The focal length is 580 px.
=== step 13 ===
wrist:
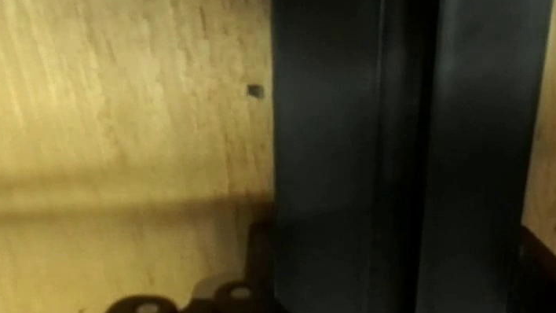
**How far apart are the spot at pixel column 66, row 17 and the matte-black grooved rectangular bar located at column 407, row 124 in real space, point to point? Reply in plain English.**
The distance is about 9.1 cm.

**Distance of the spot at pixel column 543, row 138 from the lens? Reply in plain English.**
The depth is 15.5 cm.

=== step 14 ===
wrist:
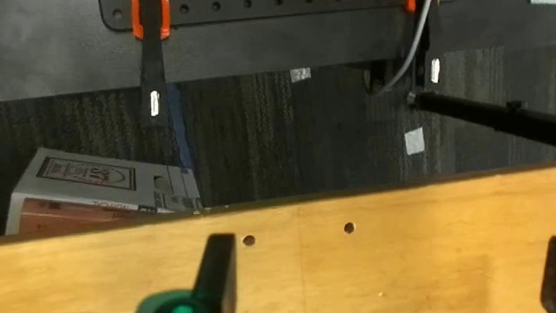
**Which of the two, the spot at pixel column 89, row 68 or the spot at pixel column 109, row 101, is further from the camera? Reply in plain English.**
It's the spot at pixel column 109, row 101.

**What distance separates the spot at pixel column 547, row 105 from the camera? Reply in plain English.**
The spot at pixel column 547, row 105 sits about 148.5 cm away.

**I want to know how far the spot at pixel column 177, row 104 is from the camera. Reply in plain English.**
Its depth is about 124.1 cm.

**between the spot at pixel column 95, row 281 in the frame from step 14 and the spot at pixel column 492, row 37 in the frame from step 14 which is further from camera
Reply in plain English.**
It's the spot at pixel column 492, row 37 in the frame from step 14.

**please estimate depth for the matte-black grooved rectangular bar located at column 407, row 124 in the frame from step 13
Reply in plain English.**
Approximately 14.8 cm.

